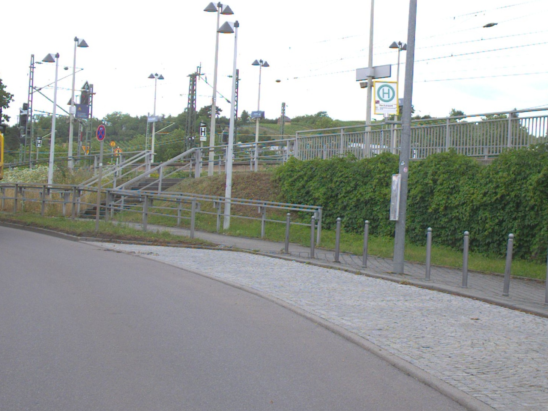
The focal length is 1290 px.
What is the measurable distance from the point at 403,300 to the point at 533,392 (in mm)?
7851

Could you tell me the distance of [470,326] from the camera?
14.4 metres

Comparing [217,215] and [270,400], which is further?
[217,215]

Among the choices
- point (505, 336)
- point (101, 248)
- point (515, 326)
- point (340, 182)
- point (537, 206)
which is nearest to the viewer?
point (505, 336)

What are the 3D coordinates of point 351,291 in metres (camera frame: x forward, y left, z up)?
(18.67, -1.13, -1.25)

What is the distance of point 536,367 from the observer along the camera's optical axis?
11.2m

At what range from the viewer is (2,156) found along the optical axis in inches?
1292

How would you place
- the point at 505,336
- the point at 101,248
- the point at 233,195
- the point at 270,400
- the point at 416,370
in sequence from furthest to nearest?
the point at 233,195, the point at 101,248, the point at 505,336, the point at 416,370, the point at 270,400

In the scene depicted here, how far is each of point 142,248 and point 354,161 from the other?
10.2m

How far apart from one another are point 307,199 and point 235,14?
1014 cm

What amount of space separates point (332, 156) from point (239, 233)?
15.3 ft

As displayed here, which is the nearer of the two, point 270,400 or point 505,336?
point 270,400

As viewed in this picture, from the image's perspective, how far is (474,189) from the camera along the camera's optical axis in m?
32.7

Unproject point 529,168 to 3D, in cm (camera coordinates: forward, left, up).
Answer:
(3117, -619, 89)

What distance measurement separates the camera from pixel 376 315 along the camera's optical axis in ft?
50.7

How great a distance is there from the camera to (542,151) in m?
31.4

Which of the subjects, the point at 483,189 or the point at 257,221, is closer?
the point at 483,189

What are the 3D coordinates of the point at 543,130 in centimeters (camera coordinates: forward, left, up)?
(3173, -667, 184)

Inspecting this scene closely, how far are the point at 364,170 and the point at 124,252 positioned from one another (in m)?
10.8

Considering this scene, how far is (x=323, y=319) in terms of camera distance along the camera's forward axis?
1494cm

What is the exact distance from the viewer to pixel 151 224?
3808cm

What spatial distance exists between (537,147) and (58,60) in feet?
72.7

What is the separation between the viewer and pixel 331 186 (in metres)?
37.7
